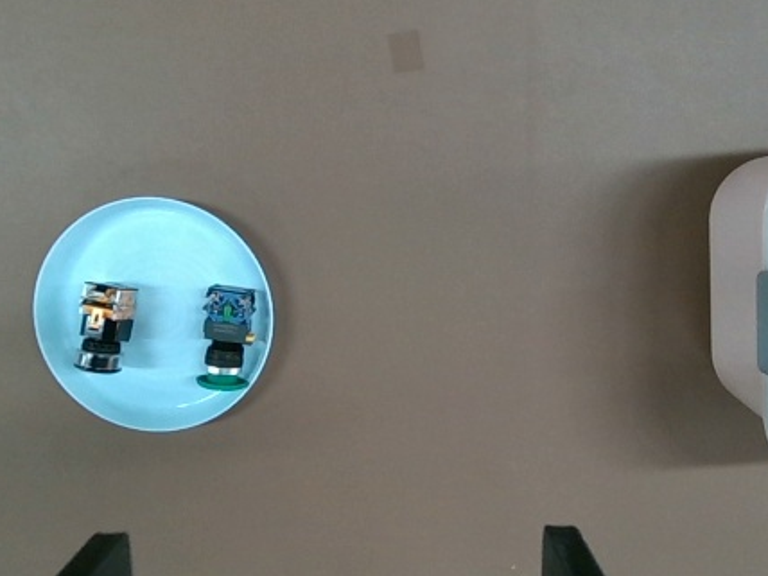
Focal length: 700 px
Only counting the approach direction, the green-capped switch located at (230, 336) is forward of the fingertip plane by 36.1 cm.
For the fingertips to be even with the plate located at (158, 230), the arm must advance 38.0 cm.
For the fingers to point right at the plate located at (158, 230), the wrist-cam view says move up.
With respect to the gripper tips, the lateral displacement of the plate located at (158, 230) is 16.6 cm left.
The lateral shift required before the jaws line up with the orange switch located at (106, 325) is 19.8 cm left.
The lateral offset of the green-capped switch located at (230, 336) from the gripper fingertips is 10.8 cm left.
